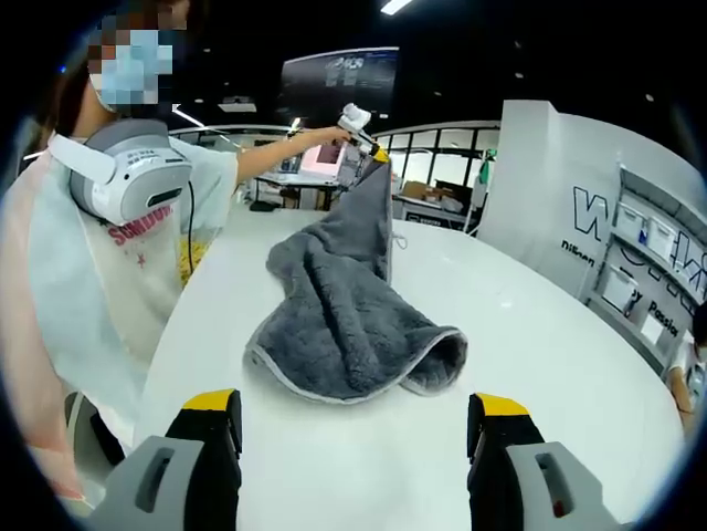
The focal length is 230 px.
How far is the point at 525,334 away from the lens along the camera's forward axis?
329mm

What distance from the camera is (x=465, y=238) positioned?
1.06m

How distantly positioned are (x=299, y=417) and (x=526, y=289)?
0.69 meters

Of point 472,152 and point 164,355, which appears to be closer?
point 164,355

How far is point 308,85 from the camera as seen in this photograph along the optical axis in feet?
2.45

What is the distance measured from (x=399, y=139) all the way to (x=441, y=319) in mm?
6099

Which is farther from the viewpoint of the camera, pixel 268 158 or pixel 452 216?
pixel 452 216

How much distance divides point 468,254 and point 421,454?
749 mm

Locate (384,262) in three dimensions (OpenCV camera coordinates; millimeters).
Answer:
(55, -39, 419)

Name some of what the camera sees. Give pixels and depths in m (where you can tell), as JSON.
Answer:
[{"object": "white table", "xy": [552, 332], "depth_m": 0.350}, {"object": "grey towel", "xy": [343, 322], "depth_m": 0.239}, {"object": "person", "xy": [137, 290]}]

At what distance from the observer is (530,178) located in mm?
1869

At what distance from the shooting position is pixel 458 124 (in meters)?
3.08

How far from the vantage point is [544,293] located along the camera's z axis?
565 mm

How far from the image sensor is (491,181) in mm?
2366

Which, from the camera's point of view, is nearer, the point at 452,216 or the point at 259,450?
the point at 259,450

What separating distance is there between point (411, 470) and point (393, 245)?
0.60m

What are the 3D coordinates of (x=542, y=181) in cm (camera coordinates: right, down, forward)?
(205.1, -111.4, 173.2)

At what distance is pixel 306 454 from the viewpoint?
0.437 feet
